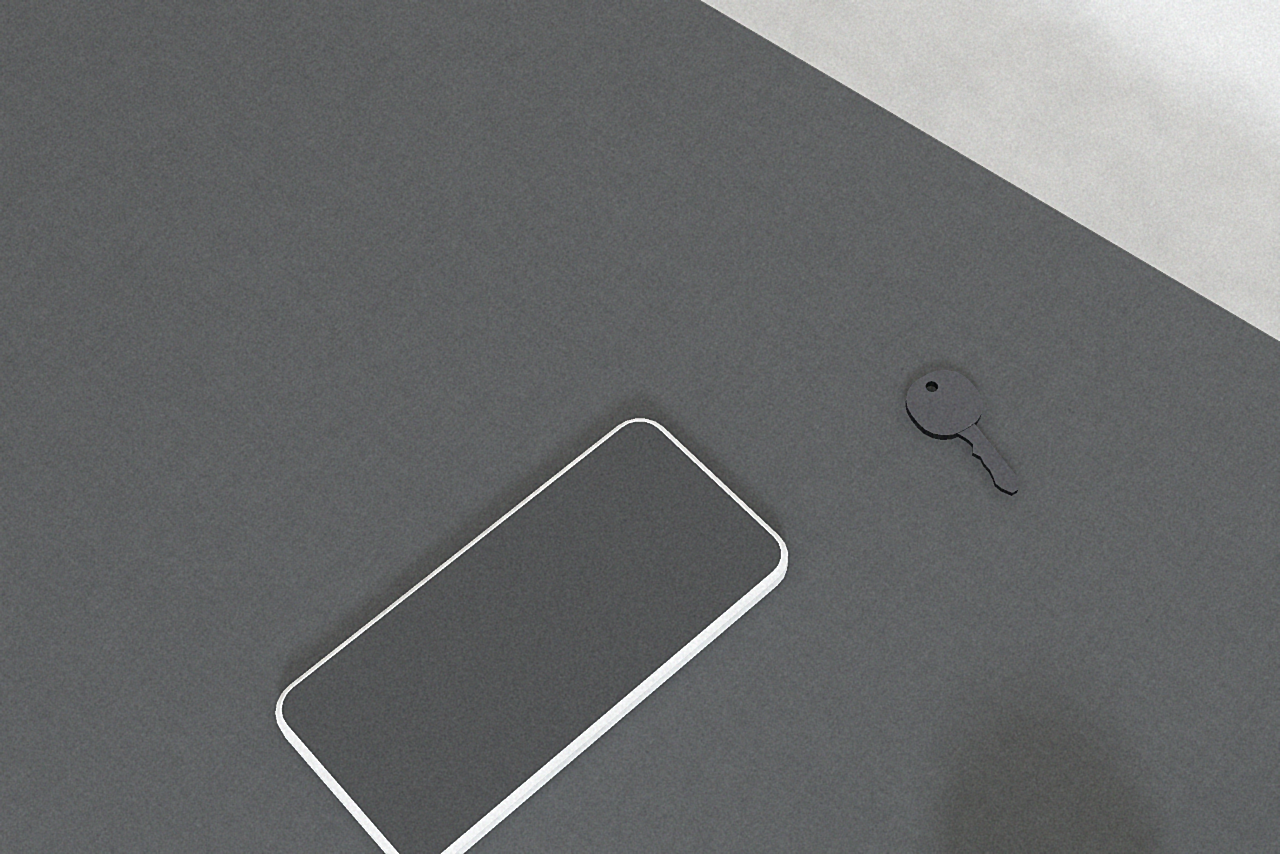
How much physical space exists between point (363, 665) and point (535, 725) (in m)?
0.054

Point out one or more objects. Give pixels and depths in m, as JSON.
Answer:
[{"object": "phone", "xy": [530, 642], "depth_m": 0.581}]

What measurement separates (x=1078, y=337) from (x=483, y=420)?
19.3 cm

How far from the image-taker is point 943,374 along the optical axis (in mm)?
629

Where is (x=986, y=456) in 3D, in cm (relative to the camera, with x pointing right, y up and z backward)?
(10.7, -0.9, -61.4)

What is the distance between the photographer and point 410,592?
591mm

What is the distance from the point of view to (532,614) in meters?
0.585

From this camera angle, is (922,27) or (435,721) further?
(922,27)

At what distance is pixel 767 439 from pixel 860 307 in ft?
0.192

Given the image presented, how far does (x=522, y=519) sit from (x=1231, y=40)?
423 millimetres

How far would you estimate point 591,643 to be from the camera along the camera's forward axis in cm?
58.0

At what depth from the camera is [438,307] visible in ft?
2.136

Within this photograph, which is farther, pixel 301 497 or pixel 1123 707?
pixel 301 497

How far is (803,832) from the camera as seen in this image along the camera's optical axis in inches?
21.98

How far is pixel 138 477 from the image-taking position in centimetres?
62.2

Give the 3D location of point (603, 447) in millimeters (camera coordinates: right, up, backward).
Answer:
(-11, -6, -613)

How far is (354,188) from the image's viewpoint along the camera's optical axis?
2.220ft

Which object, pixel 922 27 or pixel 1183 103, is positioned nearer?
pixel 1183 103
